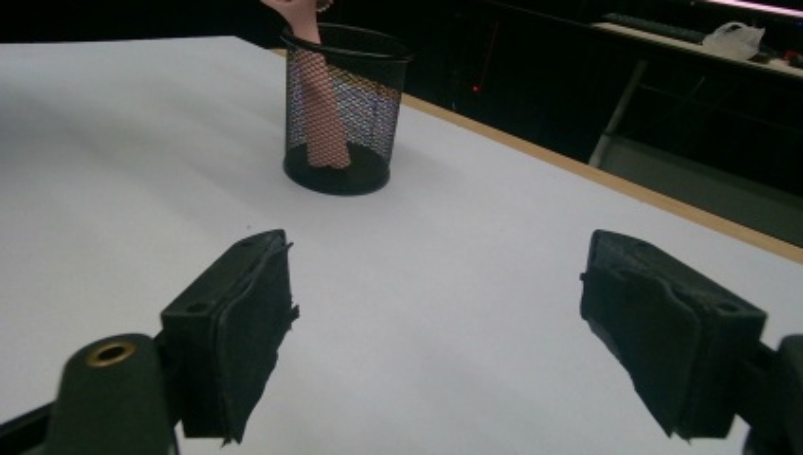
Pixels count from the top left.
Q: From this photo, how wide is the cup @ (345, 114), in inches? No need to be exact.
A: 3 in
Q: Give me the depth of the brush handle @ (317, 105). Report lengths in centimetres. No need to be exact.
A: 26 cm
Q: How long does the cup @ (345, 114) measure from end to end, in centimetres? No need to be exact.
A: 12 cm
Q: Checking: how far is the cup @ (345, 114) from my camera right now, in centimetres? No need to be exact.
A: 27 cm
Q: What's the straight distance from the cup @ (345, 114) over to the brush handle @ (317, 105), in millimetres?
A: 19 mm
